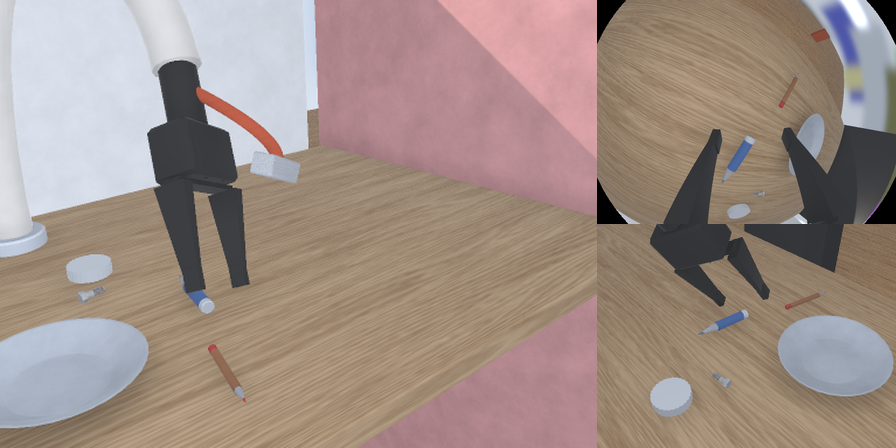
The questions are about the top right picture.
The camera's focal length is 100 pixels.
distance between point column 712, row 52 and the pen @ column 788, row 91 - 0.15 metres.
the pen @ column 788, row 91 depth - 0.18 metres.
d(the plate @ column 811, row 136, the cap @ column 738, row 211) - 0.26 metres.
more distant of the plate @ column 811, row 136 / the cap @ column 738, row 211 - The plate.
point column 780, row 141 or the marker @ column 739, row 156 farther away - Point column 780, row 141.
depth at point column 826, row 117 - 0.28 metres.
